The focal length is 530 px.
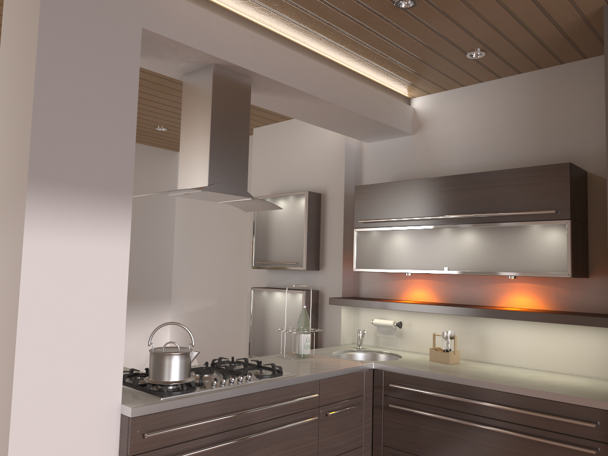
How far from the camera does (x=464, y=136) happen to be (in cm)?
349

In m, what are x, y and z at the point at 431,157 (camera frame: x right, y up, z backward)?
(0.88, 0.49, -3.64)

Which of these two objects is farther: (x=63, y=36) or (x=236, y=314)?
(x=236, y=314)

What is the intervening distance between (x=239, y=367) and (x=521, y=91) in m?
2.36

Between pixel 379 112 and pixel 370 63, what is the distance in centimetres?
37

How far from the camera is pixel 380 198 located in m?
3.53

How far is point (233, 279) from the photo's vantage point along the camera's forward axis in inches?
196

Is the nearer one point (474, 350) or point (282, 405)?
point (282, 405)

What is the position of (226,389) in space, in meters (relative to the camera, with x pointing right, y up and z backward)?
(-0.35, -0.72, -2.36)

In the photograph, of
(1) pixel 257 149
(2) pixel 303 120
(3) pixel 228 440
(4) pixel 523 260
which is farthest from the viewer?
(1) pixel 257 149

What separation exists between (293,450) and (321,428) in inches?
8.9

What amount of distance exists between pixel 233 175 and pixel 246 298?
240cm

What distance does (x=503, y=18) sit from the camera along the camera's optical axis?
8.44ft

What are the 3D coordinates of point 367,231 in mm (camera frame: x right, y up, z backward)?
(431, -22, -3587)

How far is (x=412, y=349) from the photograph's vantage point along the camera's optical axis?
11.9ft

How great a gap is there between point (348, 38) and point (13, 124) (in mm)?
1709

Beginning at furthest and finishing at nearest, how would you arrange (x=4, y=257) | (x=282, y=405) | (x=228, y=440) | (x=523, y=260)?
(x=523, y=260) > (x=282, y=405) > (x=228, y=440) > (x=4, y=257)

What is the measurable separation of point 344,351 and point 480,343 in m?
0.90

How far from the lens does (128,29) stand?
213 centimetres

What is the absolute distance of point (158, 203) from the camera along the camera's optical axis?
556 centimetres

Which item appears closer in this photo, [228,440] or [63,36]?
[63,36]

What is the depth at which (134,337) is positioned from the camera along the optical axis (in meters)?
5.30

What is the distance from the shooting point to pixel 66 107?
194 centimetres
